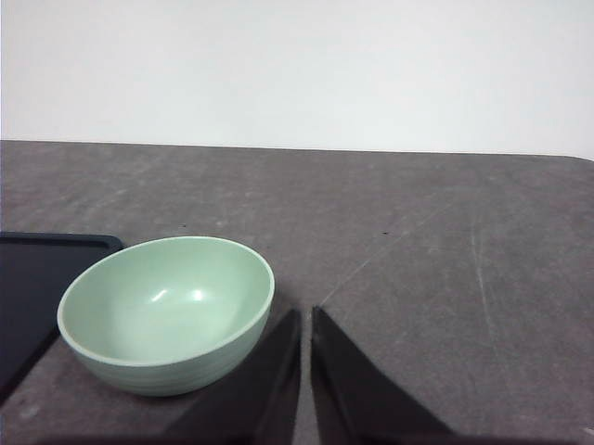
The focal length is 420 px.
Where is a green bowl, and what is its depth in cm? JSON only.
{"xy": [168, 311], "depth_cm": 33.6}
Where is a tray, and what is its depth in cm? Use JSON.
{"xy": [37, 279], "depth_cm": 37.4}
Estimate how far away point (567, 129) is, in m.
0.702
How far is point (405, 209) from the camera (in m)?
0.523
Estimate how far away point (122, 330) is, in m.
0.311
